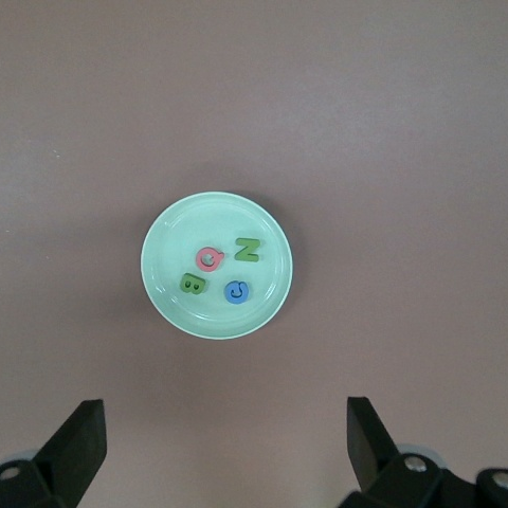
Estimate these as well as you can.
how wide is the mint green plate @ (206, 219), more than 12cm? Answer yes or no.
yes

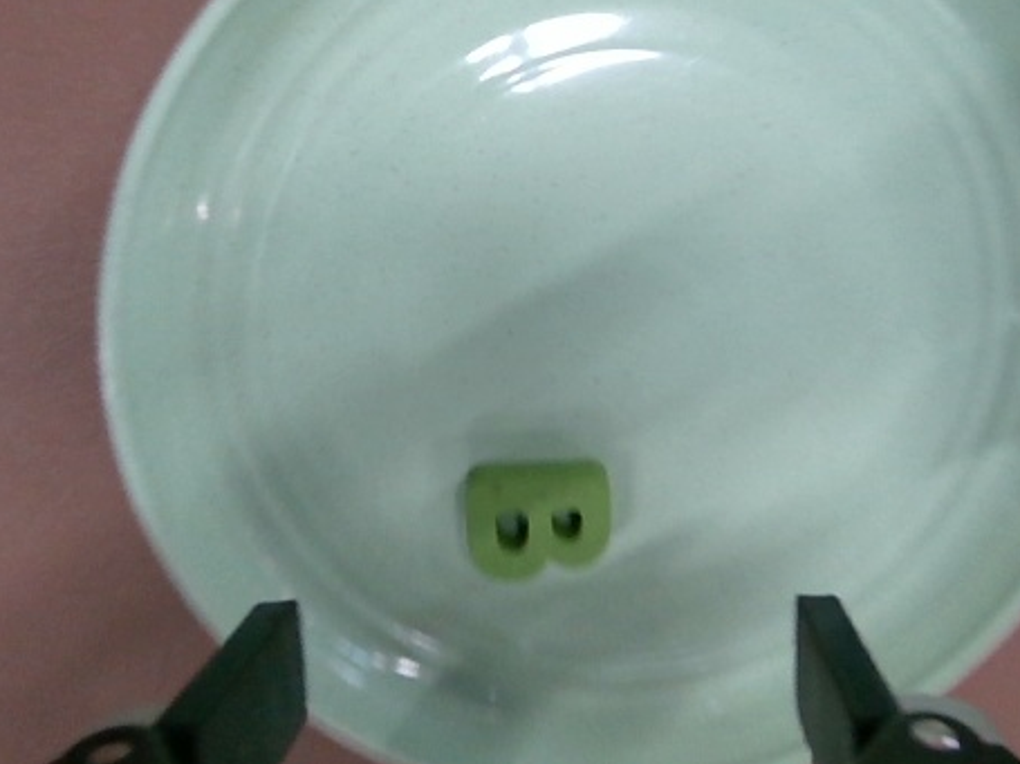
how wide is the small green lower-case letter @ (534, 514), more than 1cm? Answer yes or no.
yes

